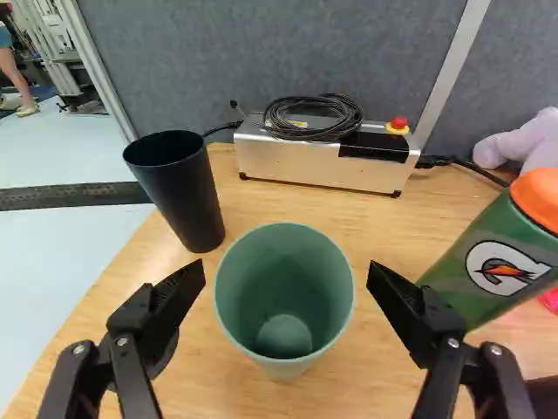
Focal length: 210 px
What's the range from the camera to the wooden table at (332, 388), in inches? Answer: 8.7 in
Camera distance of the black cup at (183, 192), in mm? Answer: 241 mm
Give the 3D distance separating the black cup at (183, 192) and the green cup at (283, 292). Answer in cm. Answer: 16.2 cm
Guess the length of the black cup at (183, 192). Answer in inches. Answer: 6.9 in
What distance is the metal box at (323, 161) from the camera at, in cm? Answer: 40.4 cm
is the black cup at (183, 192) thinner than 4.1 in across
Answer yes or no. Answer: yes
